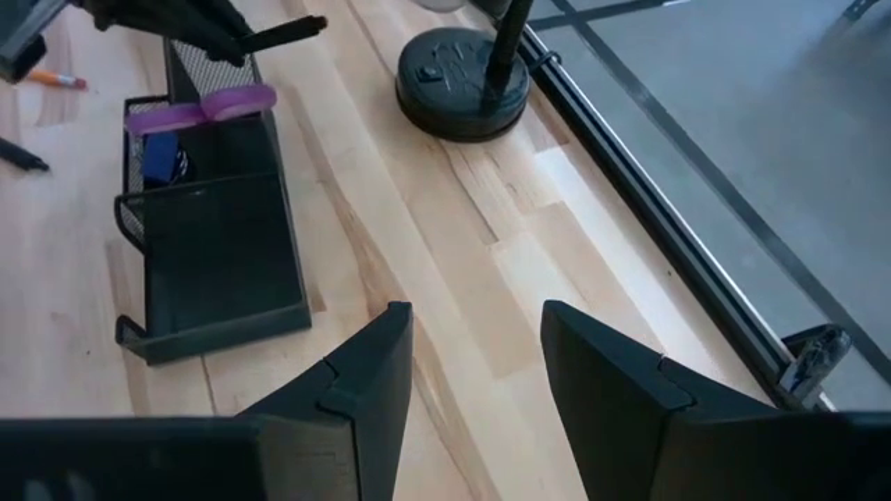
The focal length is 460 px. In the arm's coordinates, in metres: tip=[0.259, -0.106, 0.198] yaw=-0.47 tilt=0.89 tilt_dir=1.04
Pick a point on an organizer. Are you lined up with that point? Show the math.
Organizer: pixel (205, 224)
Going straight down, the gripper lands at: (434, 444)
Error right in the image ~ -0.172 m
Error up in the image ~ 0.147 m
Image right, in the arm's axes = (cos(yaw), sin(yaw)) = (cos(-0.47), sin(-0.47)) = (0.892, -0.453)
Image up, in the arm's axes = (-sin(yaw), cos(yaw)) = (0.453, 0.892)
Move = error right * image right + error up * image up = -0.172 * (0.892, -0.453) + 0.147 * (0.453, 0.892) = (-0.087, 0.209) m
Goal = tip + move = (0.259, -0.106) + (-0.087, 0.209) = (0.172, 0.103) m
Distance to move = sqrt((-0.087)**2 + 0.209**2) = 0.226 m
Lined up (within 0.02 m)? 0.226 >= 0.02, so no
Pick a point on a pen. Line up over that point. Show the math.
Pen: pixel (22, 159)
Going straight down, the gripper lands at: (434, 444)
Error right in the image ~ -0.319 m
Error up in the image ~ 0.195 m
Image right, in the arm's axes = (cos(yaw), sin(yaw)) = (cos(-0.47), sin(-0.47)) = (0.892, -0.453)
Image up, in the arm's axes = (-sin(yaw), cos(yaw)) = (0.453, 0.892)
Move = error right * image right + error up * image up = -0.319 * (0.892, -0.453) + 0.195 * (0.453, 0.892) = (-0.196, 0.318) m
Goal = tip + move = (0.259, -0.106) + (-0.196, 0.318) = (0.063, 0.212) m
Distance to move = sqrt((-0.196)**2 + 0.318**2) = 0.374 m
Lined up to begin with (within 0.02 m)? 0.374 >= 0.02, so no
